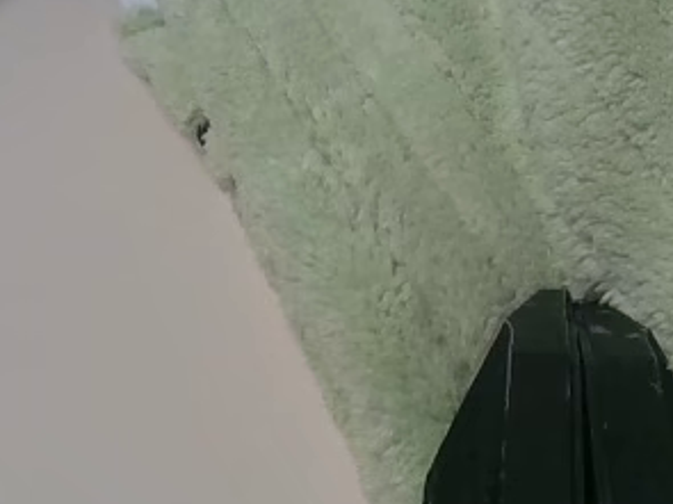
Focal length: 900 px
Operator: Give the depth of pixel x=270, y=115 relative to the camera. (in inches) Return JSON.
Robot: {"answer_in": 5.7}
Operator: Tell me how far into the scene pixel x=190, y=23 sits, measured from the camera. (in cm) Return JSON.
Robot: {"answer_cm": 15.9}
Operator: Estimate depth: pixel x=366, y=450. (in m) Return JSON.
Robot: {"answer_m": 0.120}
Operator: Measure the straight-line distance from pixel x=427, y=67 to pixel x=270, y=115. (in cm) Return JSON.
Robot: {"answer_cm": 2.6}
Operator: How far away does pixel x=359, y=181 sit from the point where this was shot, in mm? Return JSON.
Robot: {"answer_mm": 136}
